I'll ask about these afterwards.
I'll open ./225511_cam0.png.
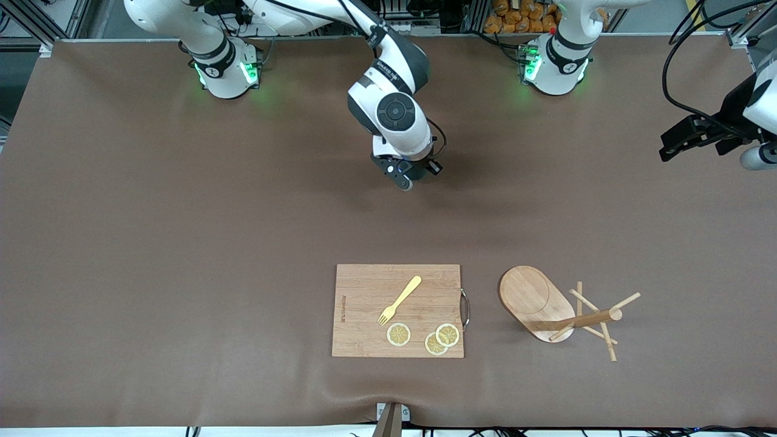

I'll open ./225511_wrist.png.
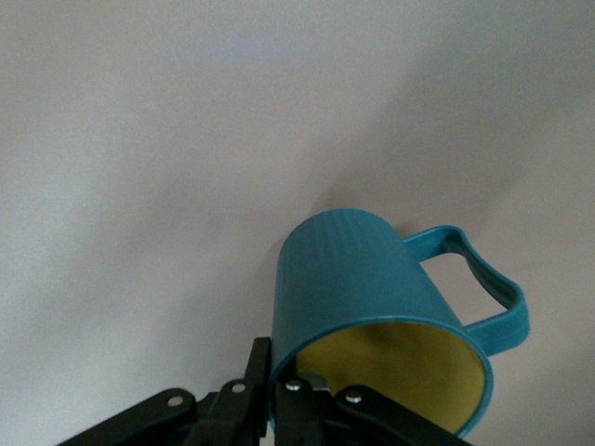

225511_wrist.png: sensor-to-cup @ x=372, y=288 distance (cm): 13.6
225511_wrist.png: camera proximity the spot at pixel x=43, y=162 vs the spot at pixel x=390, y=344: spot at pixel x=390, y=344
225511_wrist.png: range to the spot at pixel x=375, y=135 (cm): 23.1
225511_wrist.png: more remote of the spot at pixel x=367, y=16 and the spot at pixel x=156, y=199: spot at pixel x=156, y=199
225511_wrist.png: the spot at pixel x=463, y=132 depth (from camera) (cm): 23.1
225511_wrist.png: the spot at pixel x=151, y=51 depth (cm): 20.6
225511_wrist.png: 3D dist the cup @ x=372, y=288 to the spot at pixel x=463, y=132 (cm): 14.9
